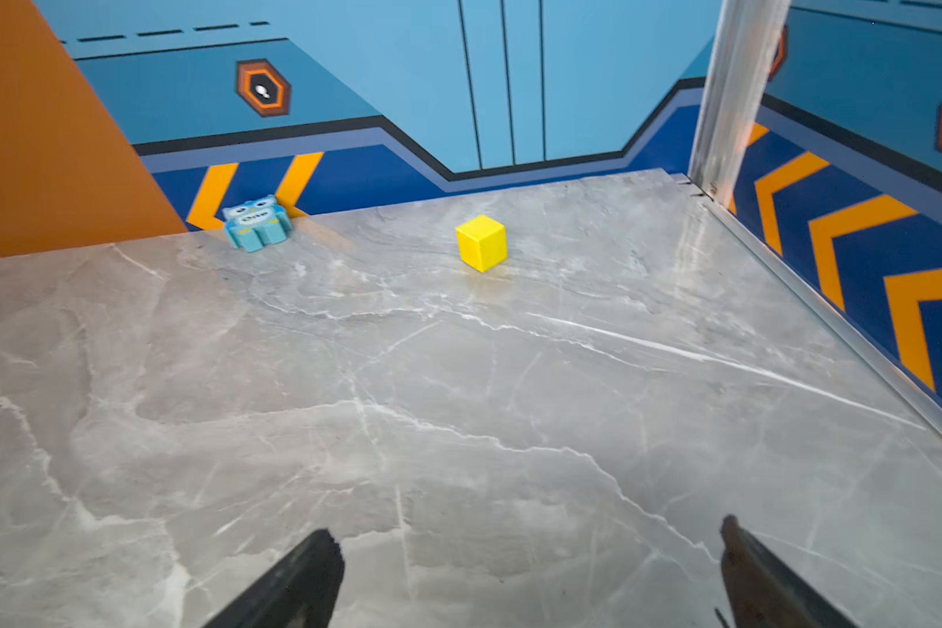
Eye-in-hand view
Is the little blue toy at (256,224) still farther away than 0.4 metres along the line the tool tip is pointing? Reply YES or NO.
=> NO
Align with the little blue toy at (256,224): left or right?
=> From what I can see, left.
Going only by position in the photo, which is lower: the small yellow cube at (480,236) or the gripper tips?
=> In the photo, the gripper tips appear lower than the small yellow cube at (480,236).
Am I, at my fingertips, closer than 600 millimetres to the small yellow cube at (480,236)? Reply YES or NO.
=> YES
